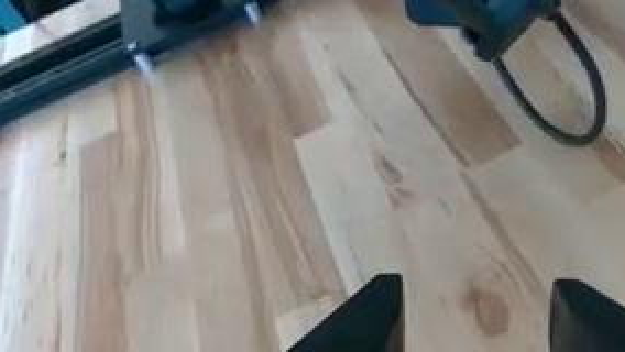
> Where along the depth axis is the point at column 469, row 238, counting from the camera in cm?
40.3 centimetres.
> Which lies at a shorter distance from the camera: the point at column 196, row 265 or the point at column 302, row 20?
The point at column 196, row 265.
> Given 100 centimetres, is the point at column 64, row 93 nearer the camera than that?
Yes.
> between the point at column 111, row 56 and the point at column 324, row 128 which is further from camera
The point at column 111, row 56.
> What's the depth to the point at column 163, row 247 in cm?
49.9 centimetres.
